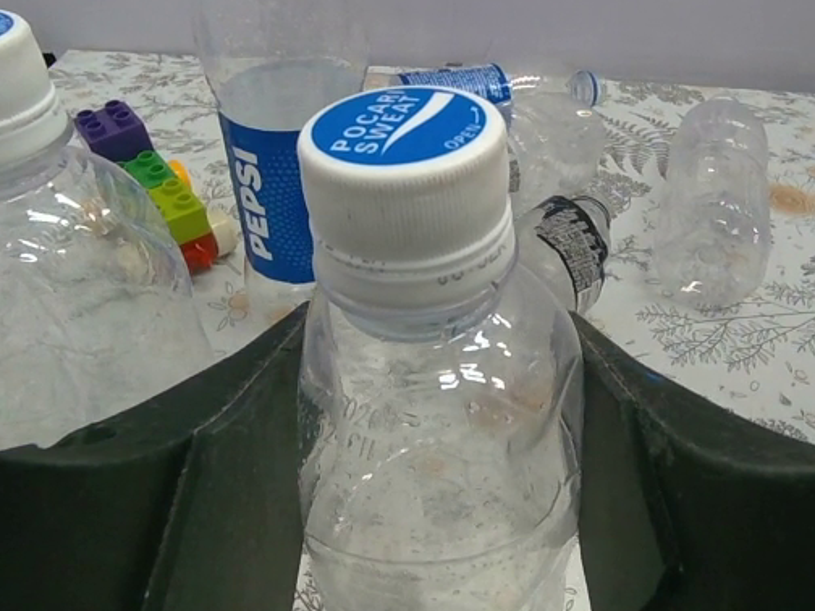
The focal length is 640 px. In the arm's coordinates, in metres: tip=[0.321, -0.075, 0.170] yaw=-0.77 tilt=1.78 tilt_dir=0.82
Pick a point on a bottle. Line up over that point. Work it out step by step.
Bottle: pixel (439, 398)
Spot straight below the gripper: (413, 598)
Error right in the picture ≈ -0.001 m
Error up in the picture ≈ -0.035 m (as if seen from straight overhead; perspective puts the point's pixel above the landing spot)
Picture right, in the arm's axes = (cos(yaw), sin(yaw)) = (cos(-0.77), sin(-0.77)) = (0.718, -0.696)
Picture up, in the arm's axes = (-sin(yaw), cos(yaw)) = (0.696, 0.718)
Move = error right * picture right + error up * picture up = -0.001 * (0.718, -0.696) + (-0.035) * (0.696, 0.718) = (-0.025, -0.024) m
Goal = tip + move = (0.321, -0.075) + (-0.025, -0.024) = (0.296, -0.099) m
Length of the move = sqrt((-0.025)^2 + (-0.024)^2) = 0.035 m
Lined up before moving (within 0.02 m)? 0.035 >= 0.02, so no
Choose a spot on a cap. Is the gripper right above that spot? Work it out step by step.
Cap: pixel (403, 164)
Spot straight below the gripper: (413, 598)
Error right in the picture ≈ -0.010 m
Error up in the picture ≈ -0.027 m (as if seen from straight overhead; perspective puts the point's pixel above the landing spot)
Picture right, in the arm's axes = (cos(yaw), sin(yaw)) = (cos(-0.77), sin(-0.77)) = (0.718, -0.696)
Picture up, in the arm's axes = (-sin(yaw), cos(yaw)) = (0.696, 0.718)
Move = error right * picture right + error up * picture up = -0.010 * (0.718, -0.696) + (-0.027) * (0.696, 0.718) = (-0.026, -0.012) m
Goal = tip + move = (0.321, -0.075) + (-0.026, -0.012) = (0.295, -0.087) m
Length of the move = sqrt((-0.026)^2 + (-0.012)^2) = 0.029 m
Lined up (within 0.02 m)? 0.029 >= 0.02, so no
